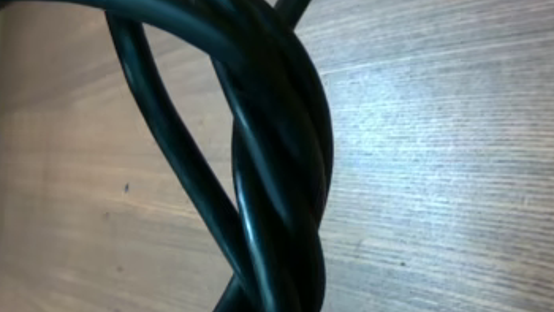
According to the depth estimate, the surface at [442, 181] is 24.2cm from the camera.
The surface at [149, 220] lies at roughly 43.2cm from the camera.
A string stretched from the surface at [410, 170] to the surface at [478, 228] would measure 4.6cm.
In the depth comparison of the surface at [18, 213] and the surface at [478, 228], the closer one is the surface at [478, 228].
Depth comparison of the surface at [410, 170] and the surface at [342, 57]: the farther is the surface at [342, 57].
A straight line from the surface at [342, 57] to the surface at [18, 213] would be 54.4cm long.
